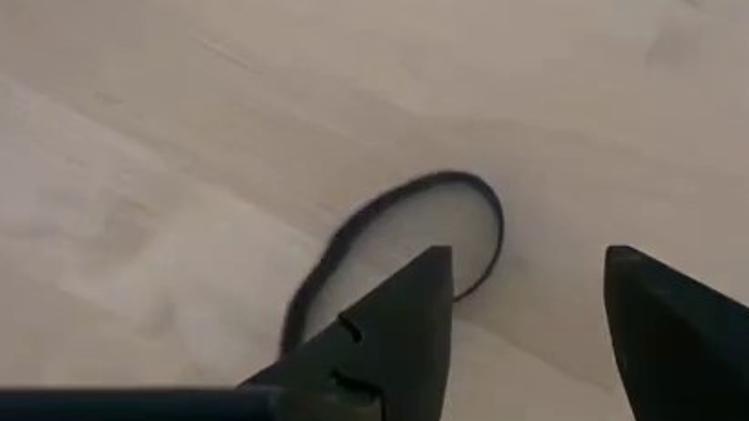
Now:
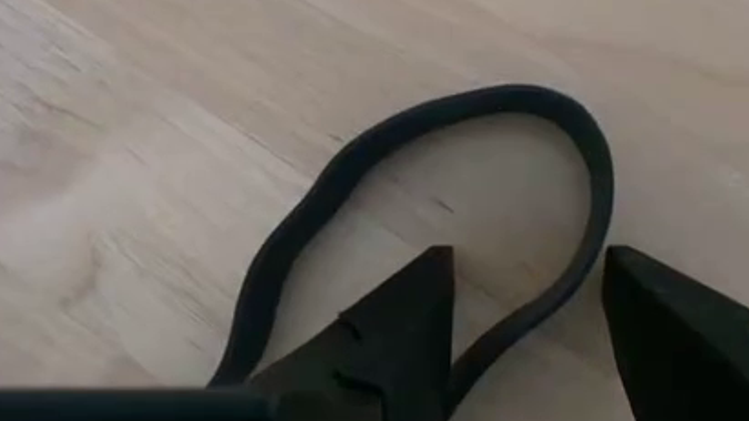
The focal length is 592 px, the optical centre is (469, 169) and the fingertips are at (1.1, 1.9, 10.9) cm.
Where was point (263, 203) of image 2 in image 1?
[285, 259]
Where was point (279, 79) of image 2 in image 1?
[287, 172]
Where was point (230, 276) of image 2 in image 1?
[273, 312]
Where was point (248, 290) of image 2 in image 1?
[286, 320]
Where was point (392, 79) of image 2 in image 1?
[369, 167]
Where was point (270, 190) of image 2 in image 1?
[290, 250]
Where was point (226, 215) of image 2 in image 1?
[261, 269]
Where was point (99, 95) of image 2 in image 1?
[157, 192]
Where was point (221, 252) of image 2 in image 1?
[264, 296]
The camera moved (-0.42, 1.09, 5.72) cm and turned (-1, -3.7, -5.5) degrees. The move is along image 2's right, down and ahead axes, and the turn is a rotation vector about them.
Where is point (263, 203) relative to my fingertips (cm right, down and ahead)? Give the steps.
Match in image 1: (285, 259)
Lens distortion: small
With the camera's turn undone = (285, 259) rotated by (1, 3.7, 5.5) degrees = (319, 231)
Parallax in x = 319 - 263 = 56 px
Pixels from centre = 319 - 469 = -150 px
Depth = (focal length * move right - pixels from centre * move ahead) / parallax = (592 * (-0.42) - (-150) * 5.72) / 56 = (-248.64 - (-858)) / 56 = 609.36 / 56 = 10.9 cm
Right of the camera = (x - centre x) * depth / focal length = (263 - 469) * 10.9 / 592 = -3.8 cm
Down from the camera = (y - centre y) * depth / focal length = (203 - 169) * 10.9 / 592 = 0.6 cm
Offset = (right, down, depth) - fingertips = (-3.8, 0.6, 10.9) - (1.1, 1.9, 10.9) = (-4.9, -1.3, 0.0) cm
If I closed now, would that point be between the fingertips? maybe
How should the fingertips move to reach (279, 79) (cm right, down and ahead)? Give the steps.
Match in image 1: (287, 172)
Lens distortion: small
With the camera's turn undone = (287, 172) rotated by (1, 3.7, 5.5) degrees = (329, 146)
Parallax in y = 146 - 79 = 67 px
Pixels from centre = 146 - 169 = -23 px
Depth = (focal length * move down - pixels from centre * move ahead) / parallax = (592 * 1.09 - (-23) * 5.72) / 67 = (645.28 - (-131.56)) / 67 = 776.84 / 67 = 11.6 cm
Right of the camera = (x - centre x) * depth / focal length = (279 - 469) * 11.6 / 592 = -3.7 cm
Down from the camera = (y - centre y) * depth / focal length = (79 - 169) * 11.6 / 592 = -1.8 cm
Offset = (right, down, depth) - fingertips = (-3.7, -1.8, 11.6) - (1.1, 1.9, 10.9) = (-4.8, -3.7, 0.7) cm
If I closed now, would that point be between the fingertips? no
